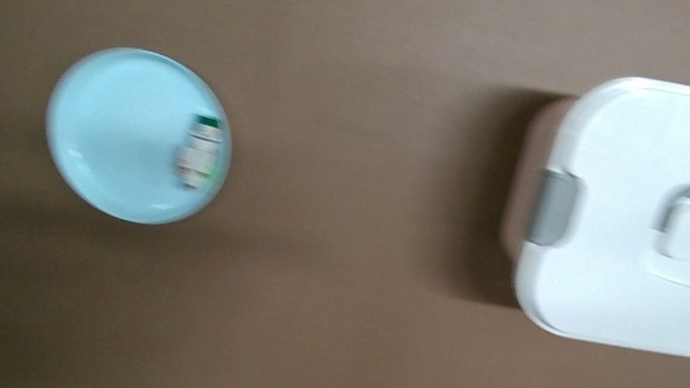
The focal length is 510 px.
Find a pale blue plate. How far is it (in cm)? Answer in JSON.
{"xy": [124, 109], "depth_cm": 54.6}
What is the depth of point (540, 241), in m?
0.44
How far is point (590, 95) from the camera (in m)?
0.41
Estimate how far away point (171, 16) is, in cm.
52.2
